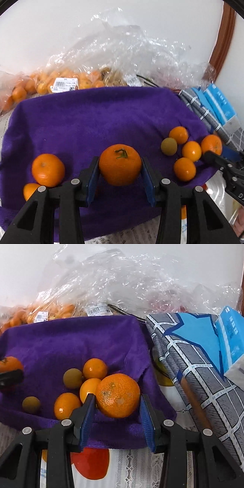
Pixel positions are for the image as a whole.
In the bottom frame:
the large mandarin located at 117,395 physical width: 38 mm
the patterned tablecloth located at 132,466 distance from lens: 110 mm
closer: the large mandarin located at 117,395 or the blue star located at 197,330: The large mandarin
measured distance the blue star located at 197,330 to the patterned tablecloth located at 132,466: 224 mm
